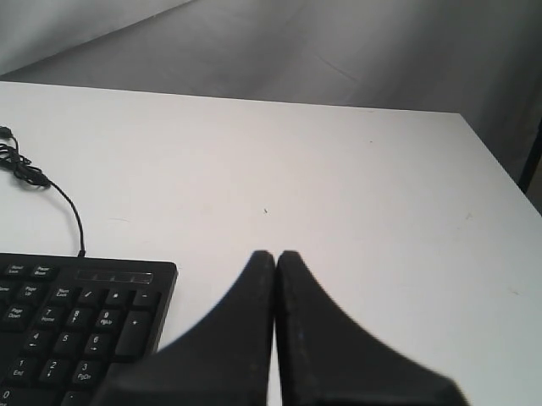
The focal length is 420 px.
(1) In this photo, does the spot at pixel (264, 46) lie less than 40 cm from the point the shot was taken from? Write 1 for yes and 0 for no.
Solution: 0
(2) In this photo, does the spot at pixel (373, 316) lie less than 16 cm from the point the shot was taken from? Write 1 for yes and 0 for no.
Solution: 0
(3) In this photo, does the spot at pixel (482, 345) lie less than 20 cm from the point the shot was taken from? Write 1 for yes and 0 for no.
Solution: 0
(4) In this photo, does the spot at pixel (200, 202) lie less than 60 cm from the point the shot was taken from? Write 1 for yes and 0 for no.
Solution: 1
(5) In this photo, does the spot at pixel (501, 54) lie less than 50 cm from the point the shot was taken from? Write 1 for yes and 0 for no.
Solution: 0
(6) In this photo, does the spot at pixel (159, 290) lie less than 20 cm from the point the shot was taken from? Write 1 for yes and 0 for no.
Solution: 0
